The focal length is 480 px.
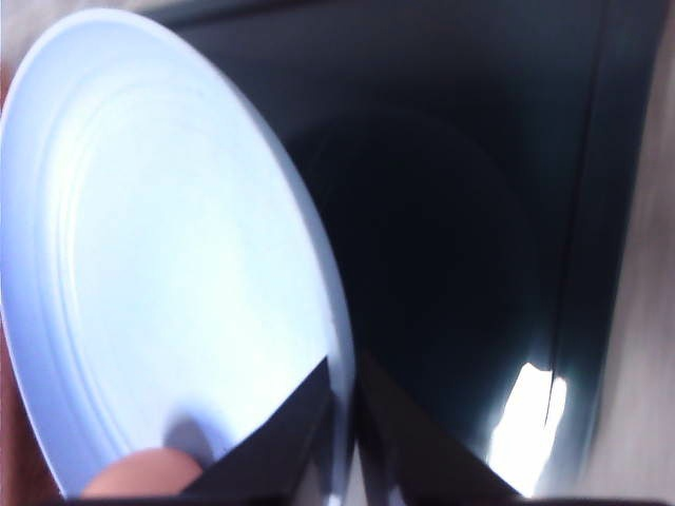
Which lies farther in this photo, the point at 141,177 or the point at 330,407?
the point at 141,177

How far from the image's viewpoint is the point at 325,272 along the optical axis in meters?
0.10

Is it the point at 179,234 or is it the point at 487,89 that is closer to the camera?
the point at 487,89

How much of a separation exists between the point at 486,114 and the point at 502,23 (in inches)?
1.00

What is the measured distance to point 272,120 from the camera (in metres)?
0.19

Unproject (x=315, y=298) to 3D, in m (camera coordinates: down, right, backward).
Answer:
(0.010, -0.006, -0.098)

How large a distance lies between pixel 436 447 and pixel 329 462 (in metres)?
0.02

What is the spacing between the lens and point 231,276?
5.87 inches

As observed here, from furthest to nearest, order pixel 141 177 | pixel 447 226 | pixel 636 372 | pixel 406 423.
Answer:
pixel 141 177 > pixel 447 226 > pixel 636 372 > pixel 406 423

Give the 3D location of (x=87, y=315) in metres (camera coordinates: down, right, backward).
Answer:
(0.029, -0.116, -0.214)

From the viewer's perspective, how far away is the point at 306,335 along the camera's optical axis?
12.8 centimetres

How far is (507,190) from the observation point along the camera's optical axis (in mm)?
139

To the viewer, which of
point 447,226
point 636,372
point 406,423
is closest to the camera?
point 406,423

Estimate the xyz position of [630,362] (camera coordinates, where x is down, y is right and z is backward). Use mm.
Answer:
(30, 76, -129)

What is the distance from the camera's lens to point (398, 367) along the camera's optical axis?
0.17 meters

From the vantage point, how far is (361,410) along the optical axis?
9.9 cm

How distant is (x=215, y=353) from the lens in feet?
0.52

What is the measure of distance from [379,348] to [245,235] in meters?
0.06

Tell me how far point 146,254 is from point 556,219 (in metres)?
0.14

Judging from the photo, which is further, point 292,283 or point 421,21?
point 421,21

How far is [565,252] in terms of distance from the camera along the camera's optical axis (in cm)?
13.2

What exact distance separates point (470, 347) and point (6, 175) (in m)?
0.20

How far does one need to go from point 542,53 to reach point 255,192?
0.09m
